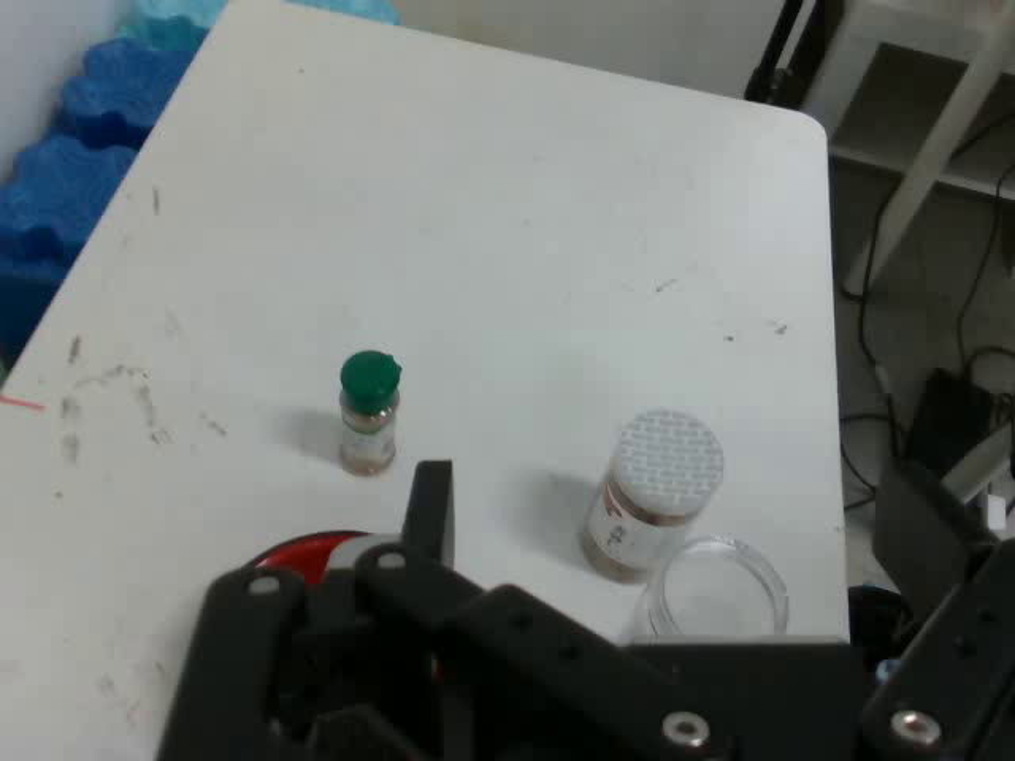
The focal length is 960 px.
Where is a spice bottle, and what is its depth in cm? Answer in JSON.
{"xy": [371, 373], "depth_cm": 59.5}
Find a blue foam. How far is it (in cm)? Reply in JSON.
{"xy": [111, 107], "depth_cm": 91.2}
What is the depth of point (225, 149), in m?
0.83
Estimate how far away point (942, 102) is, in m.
1.58
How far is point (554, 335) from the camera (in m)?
0.76
